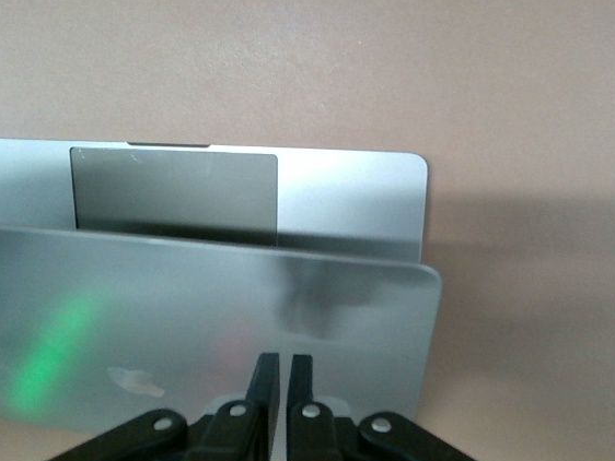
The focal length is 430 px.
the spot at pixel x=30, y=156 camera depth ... 10.8 in
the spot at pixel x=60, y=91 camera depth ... 10.6 in
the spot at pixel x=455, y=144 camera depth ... 9.2 in
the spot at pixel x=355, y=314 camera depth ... 8.5 in
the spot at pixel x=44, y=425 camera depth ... 12.5 in
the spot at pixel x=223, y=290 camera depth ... 8.7 in
